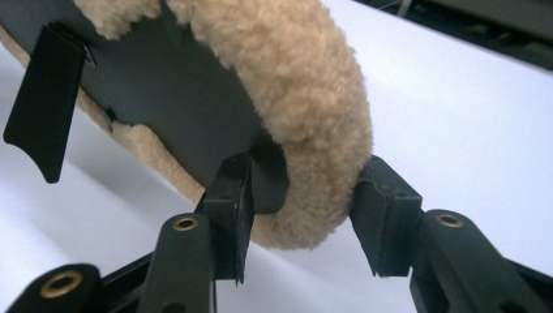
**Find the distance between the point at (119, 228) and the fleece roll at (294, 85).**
Approx. 178 mm

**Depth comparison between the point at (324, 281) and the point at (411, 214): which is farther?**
The point at (324, 281)

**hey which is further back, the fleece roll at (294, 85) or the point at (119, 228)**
The point at (119, 228)

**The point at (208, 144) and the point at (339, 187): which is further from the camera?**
The point at (208, 144)

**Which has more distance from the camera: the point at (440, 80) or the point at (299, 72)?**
The point at (440, 80)

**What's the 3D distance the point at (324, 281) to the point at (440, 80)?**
Approx. 273 mm

